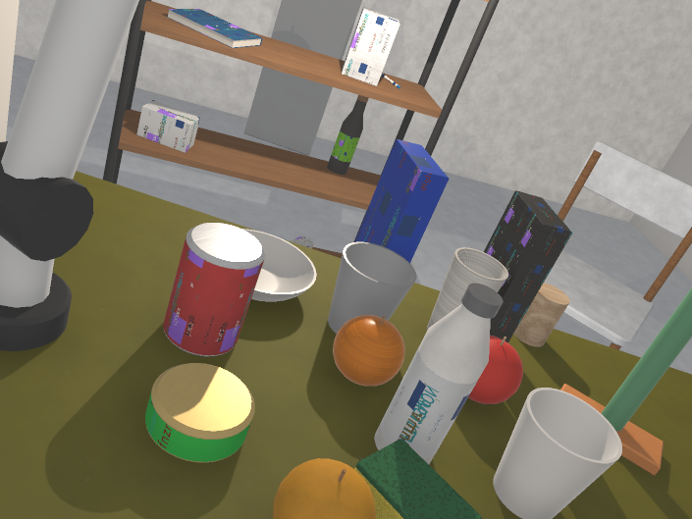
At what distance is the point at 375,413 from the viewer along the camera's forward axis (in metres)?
0.639

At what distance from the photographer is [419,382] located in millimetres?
553

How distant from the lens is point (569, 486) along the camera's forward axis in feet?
1.818

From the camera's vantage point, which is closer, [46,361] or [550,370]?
[46,361]

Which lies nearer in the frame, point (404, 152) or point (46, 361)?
point (46, 361)

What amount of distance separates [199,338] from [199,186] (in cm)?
233.8

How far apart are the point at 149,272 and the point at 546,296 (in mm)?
481

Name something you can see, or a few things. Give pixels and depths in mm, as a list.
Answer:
- bottle (441, 375): 539 mm
- cup (365, 289): 684 mm
- can (199, 412): 513 mm
- box (524, 256): 743 mm

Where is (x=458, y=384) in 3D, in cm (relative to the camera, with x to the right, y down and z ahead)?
(9.2, 10.2, 54.1)

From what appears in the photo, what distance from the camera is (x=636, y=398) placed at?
2.322ft

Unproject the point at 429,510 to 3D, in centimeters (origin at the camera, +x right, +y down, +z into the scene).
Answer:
(6.4, 19.3, 50.6)

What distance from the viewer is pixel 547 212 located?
0.761m

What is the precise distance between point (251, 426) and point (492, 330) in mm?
344

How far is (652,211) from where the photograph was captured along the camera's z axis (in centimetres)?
216.6

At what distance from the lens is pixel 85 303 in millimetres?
629

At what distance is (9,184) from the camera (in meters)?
0.487

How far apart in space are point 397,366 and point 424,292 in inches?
9.86
